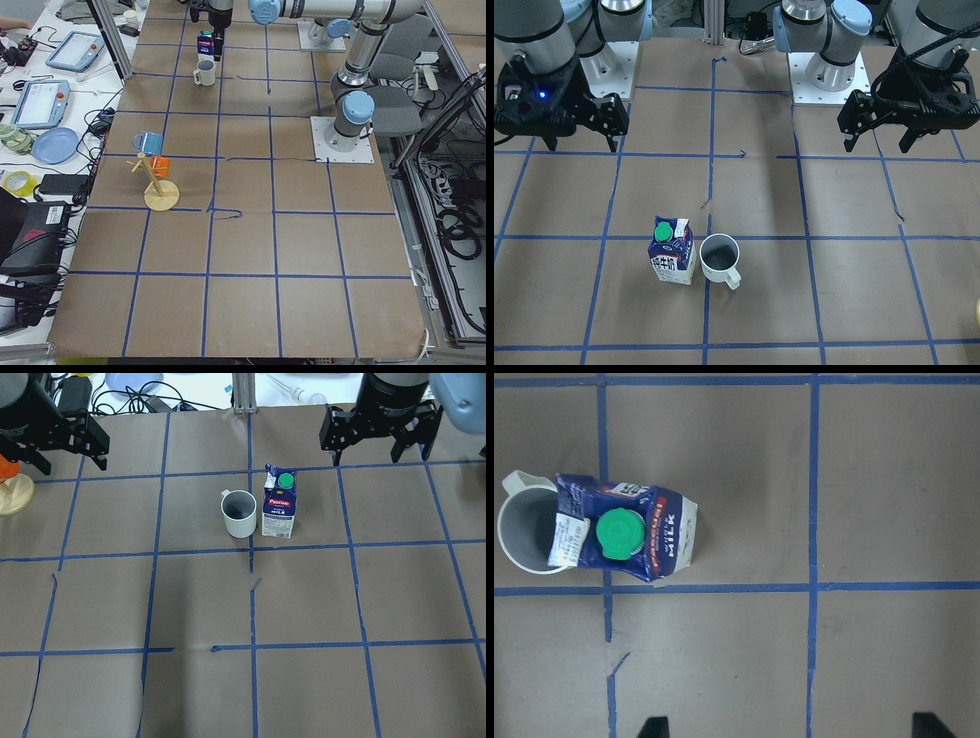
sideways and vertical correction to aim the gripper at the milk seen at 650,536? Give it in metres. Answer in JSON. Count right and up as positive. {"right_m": -0.10, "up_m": 0.07}
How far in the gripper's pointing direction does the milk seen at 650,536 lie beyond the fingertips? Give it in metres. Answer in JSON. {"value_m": 0.16}
